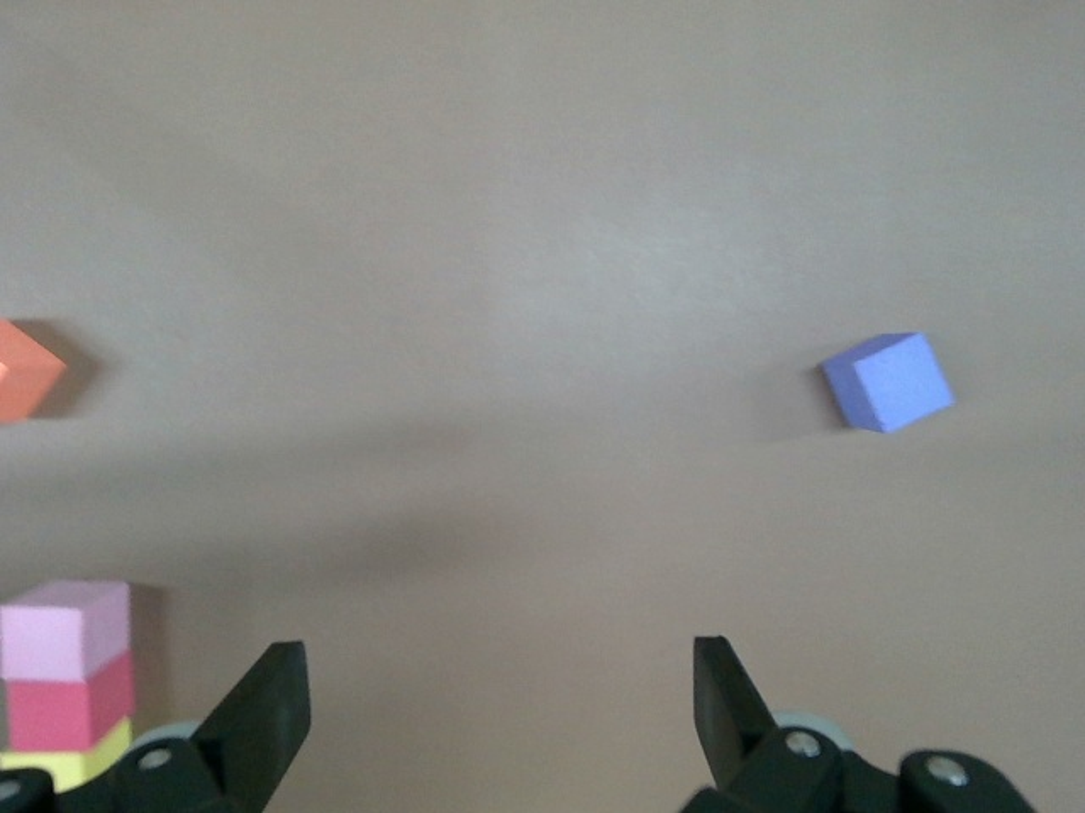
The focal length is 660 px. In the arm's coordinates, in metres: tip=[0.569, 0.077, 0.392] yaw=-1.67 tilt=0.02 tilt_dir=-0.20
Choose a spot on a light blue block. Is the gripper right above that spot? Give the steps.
Light blue block: pixel (887, 381)
Where the gripper would land: (528, 436)
Gap right in the image ≈ 0.280 m
Gap up in the image ≈ 0.045 m
Image right, in the arm's axes = (cos(yaw), sin(yaw)) = (cos(-1.67), sin(-1.67)) = (-0.099, -0.995)
Image up, in the arm's axes = (-sin(yaw), cos(yaw)) = (0.995, -0.099)
Move = gap right × image right + gap up × image up = 0.280 × (-0.099, -0.995) + 0.045 × (0.995, -0.099) = (0.017, -0.283) m
Goal = tip + move = (0.569, 0.077) + (0.017, -0.283) = (0.586, -0.206) m
Length of the move = √(0.017² + (-0.283)²) = 0.284 m
Lined up (within 0.02 m)? 0.284 ≥ 0.02, so no
